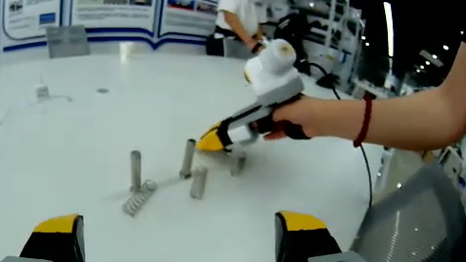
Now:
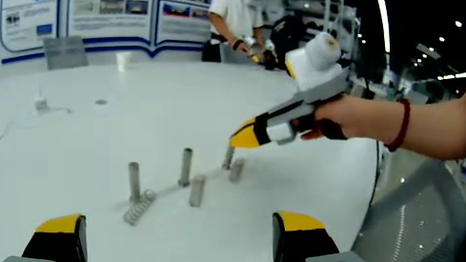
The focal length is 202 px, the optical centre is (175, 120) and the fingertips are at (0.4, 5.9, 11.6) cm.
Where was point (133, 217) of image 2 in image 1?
[134, 208]
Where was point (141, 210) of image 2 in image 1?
[142, 201]
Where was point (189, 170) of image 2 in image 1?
[191, 161]
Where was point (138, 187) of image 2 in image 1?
[139, 177]
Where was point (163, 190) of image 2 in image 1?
[164, 180]
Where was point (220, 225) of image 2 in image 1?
[221, 218]
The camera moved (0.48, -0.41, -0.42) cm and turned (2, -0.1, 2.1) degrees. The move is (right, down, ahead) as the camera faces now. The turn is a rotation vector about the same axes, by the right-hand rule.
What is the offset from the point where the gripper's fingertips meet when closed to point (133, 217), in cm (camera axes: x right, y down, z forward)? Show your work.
In image 1: (134, 208)
Lens distortion: too large to triangulate
Estimated depth ~ 21.2 cm
Right of the camera ~ -4.9 cm
Down from the camera ~ 11.2 cm
Offset = (right, down, depth) - fingertips = (-4.9, 11.2, 21.2) - (0.4, 5.9, 11.6) = (-5.3, 5.3, 9.6) cm
Between the fingers? no
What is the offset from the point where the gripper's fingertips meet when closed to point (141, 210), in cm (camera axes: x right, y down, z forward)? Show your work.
In image 1: (142, 201)
Lens distortion: small
Corrected for the turn = (142, 201) rotated by (-2, 0.1, -2.1) degrees = (145, 210)
Shift in x = 145 - 141 = 4 px, too small to triangulate
Estimated depth ~ 22.5 cm
Right of the camera ~ -4.1 cm
Down from the camera ~ 10.9 cm
Offset = (right, down, depth) - fingertips = (-4.1, 10.9, 22.5) - (0.4, 5.9, 11.6) = (-4.5, 5.0, 10.9) cm
Between the fingers? no
